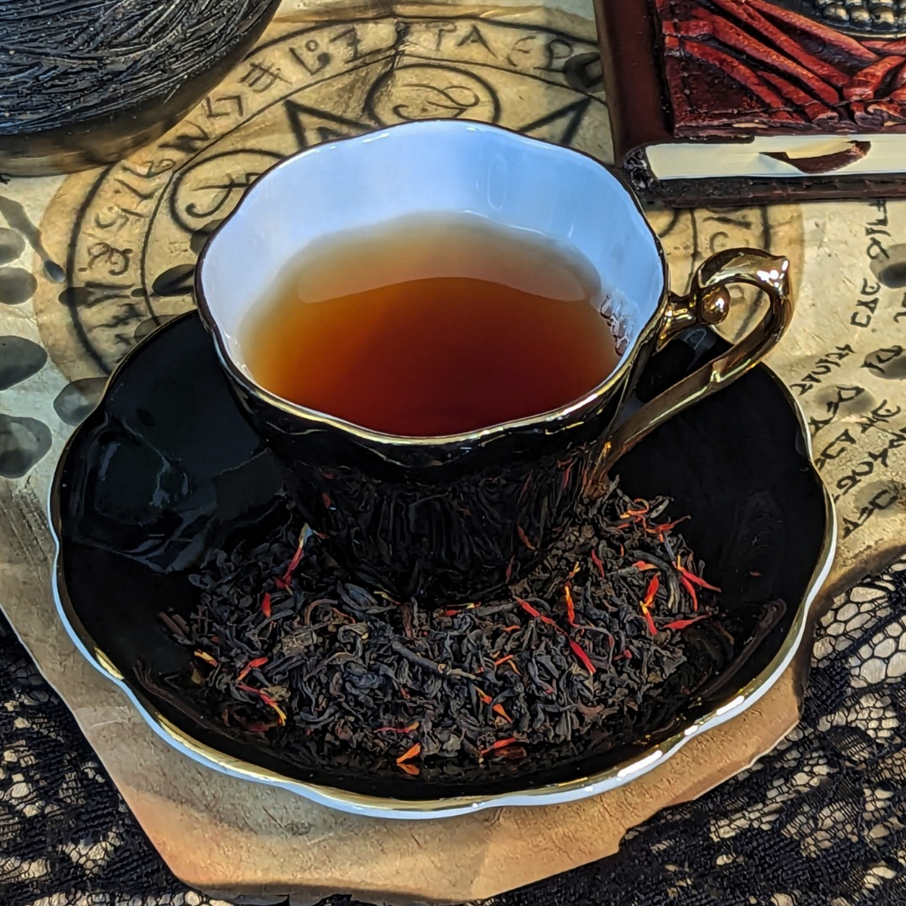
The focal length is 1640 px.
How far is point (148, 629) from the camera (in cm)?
29.2
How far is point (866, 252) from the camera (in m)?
0.38
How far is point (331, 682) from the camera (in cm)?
29.1
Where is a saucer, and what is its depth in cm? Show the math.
Location: (232, 482)
Edge pixels: (62, 554), (832, 554)
Span in pixels = 832 - 62 = 770 px
Actual span ~ 14.2 cm
Depth = focal length * actual span / span in pixels = 1640 * 14.2 / 770 = 30.2 cm
